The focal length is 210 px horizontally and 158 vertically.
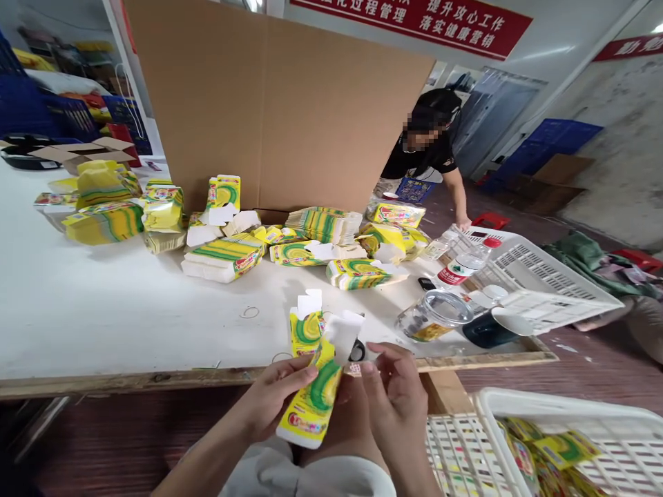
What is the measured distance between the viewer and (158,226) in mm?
447

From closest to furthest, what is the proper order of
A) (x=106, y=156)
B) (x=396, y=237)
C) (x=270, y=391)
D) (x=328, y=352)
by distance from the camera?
(x=270, y=391)
(x=328, y=352)
(x=396, y=237)
(x=106, y=156)

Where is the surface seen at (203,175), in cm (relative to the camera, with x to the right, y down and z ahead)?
(-37.2, -28.4, 58.7)

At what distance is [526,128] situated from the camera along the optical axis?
4.627 m

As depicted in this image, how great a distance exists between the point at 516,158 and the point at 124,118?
6.073 m

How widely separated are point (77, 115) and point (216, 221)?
11.457ft

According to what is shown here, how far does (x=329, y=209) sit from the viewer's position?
0.615 metres

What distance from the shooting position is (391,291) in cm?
60.9

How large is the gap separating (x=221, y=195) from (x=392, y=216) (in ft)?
1.911

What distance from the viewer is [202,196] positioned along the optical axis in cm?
59.8

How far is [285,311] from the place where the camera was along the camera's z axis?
0.467m

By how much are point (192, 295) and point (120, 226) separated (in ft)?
1.111

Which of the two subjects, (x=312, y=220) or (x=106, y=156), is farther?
(x=106, y=156)

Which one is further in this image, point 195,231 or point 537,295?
point 537,295

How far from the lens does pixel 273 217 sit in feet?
2.324

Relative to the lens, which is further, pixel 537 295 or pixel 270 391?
pixel 537 295

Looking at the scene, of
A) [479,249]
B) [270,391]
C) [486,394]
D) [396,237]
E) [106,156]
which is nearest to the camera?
[270,391]

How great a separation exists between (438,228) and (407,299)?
2.471 metres

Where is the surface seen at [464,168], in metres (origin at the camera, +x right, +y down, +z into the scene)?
(3.160, -2.575, 5.415)

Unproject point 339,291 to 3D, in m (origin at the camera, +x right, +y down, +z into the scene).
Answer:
(0.018, 0.148, 0.564)

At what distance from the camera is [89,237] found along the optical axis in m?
0.475

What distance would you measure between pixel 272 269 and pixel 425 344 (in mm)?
417

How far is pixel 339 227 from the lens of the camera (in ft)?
1.751
